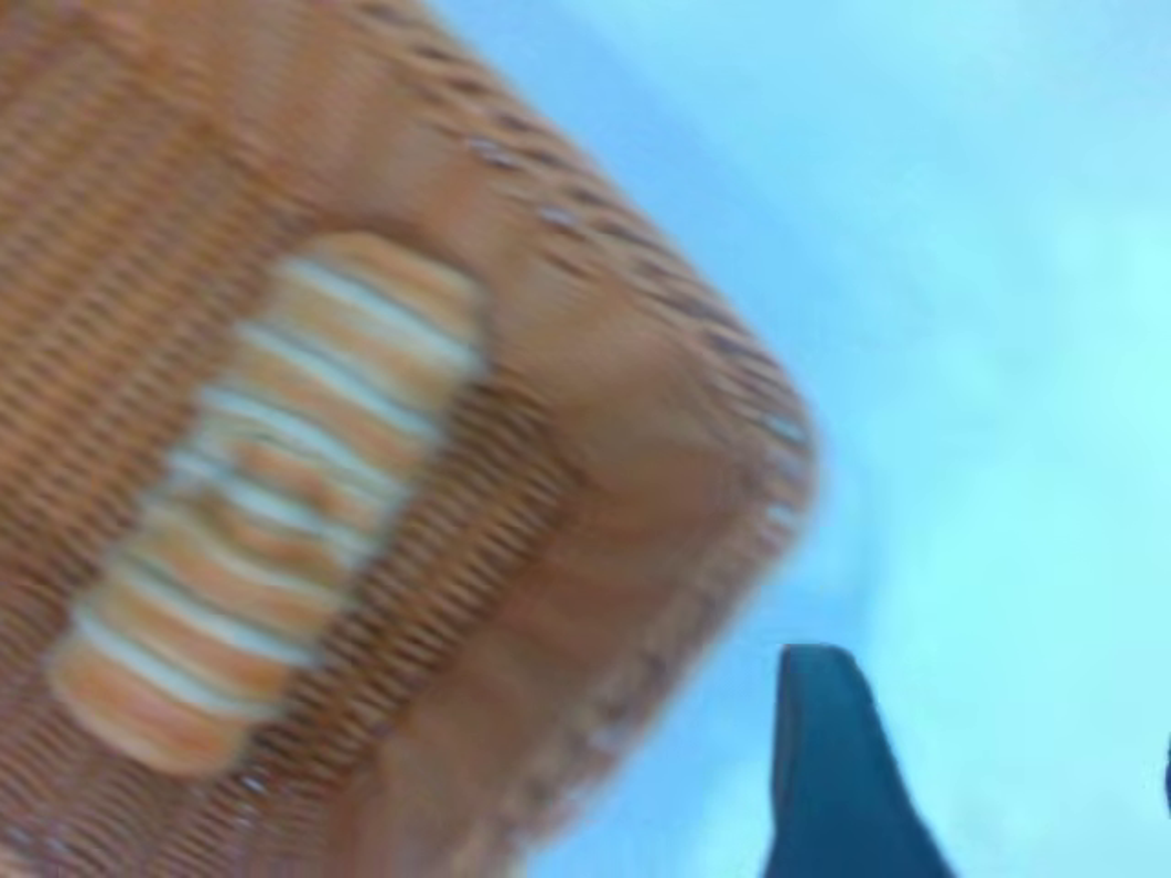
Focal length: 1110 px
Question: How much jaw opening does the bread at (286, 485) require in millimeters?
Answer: 57

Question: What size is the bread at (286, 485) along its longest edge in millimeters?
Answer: 148

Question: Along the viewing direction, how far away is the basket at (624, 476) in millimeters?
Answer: 320

